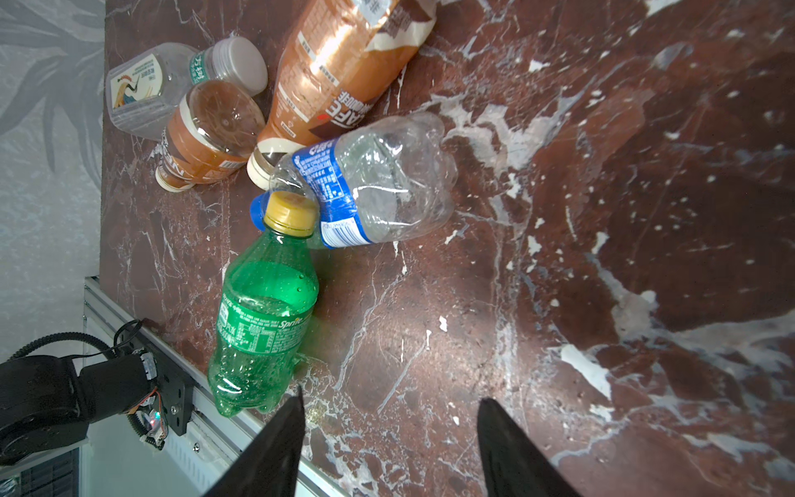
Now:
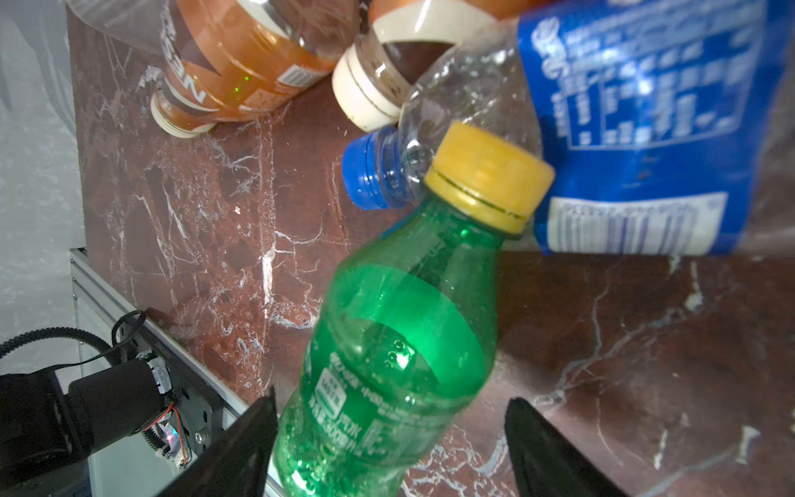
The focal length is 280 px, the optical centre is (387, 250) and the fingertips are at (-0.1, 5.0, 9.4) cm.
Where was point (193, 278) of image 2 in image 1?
[178, 288]
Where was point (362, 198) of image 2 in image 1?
[258, 227]
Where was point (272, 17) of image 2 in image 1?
[210, 142]
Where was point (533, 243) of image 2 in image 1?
[322, 243]
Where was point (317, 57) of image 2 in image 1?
[238, 155]
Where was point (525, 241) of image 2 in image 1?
[318, 242]
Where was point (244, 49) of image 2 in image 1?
[199, 153]
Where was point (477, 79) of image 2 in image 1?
[291, 172]
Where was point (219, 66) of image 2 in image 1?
[188, 159]
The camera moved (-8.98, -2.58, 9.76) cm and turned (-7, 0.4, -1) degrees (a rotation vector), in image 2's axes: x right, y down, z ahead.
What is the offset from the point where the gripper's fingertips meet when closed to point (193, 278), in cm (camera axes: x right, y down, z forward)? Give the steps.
Same point in image 1: (178, 288)
Lens distortion: small
Without the rotation = (178, 288) rotated by (7, -0.4, 1) degrees = (176, 250)
Shift in y = 250 - 278 = -28 px
Pixels from centre = 250 - 250 = 0 px
Depth = (focal length * move down - pixels from centre * move ahead) / shift = (280 * (-2.58) - 0 * 9.76) / (-28) = (-722.4 - 0) / (-28) = -722.4 / (-28) = 25.8 cm
Right of the camera: about -17.9 cm
Down from the camera: about 2.4 cm
Offset = (right, down, depth) - fingertips = (-17.9, 2.4, 25.8) - (-0.1, 5.0, 9.4) = (-17.8, -2.6, 16.4) cm
Is that point where the fingertips would close? no
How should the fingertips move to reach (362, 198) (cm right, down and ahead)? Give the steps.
Same point in image 1: (258, 227)
Lens distortion: small
Without the rotation = (258, 227) rotated by (7, -0.4, 1) degrees = (254, 190)
Shift in x = 254 - 362 = -108 px
Pixels from centre = 254 - 387 = -133 px
Depth = (focal length * move right - pixels from centre * move ahead) / shift = (280 * (-8.98) - (-133) * 9.76) / (-108) = (-2514.4 - (-1298.08)) / (-108) = -1216.32 / (-108) = 11.3 cm
Right of the camera = (x - centre x) * depth / focal length = (362 - 387) * 11.3 / 280 = -1.0 cm
Down from the camera = (y - centre y) * depth / focal length = (198 - 250) * 11.3 / 280 = -2.1 cm
Offset = (right, down, depth) - fingertips = (-1.0, -2.1, 11.3) - (-0.1, 5.0, 9.4) = (-0.9, -7.1, 1.9) cm
Is that point where the fingertips would close? no
